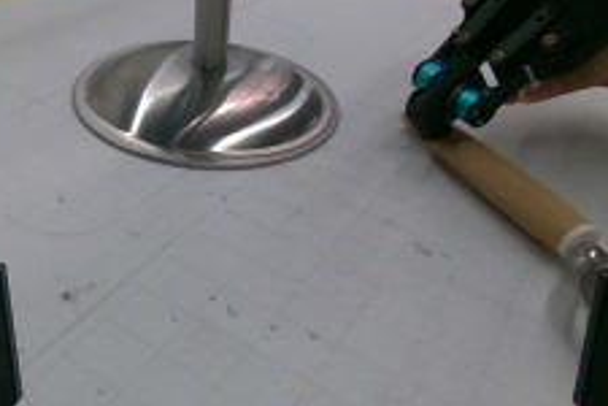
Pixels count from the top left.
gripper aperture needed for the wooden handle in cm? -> About 1.9 cm.
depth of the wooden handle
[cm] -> About 26.5 cm.
